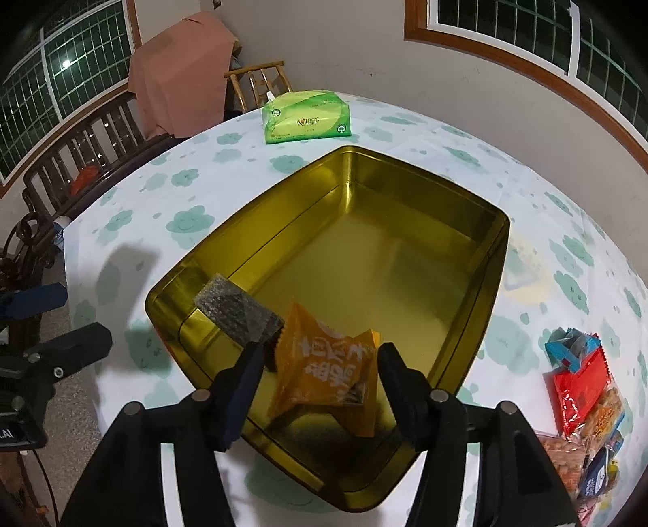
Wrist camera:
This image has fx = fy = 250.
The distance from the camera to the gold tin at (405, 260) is 20.1 cm.
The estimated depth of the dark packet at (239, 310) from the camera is 13.9 cm.
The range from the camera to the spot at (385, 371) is 9.7 cm.
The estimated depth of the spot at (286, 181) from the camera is 19.0 cm.
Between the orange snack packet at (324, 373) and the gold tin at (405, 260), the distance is 12.5 cm.
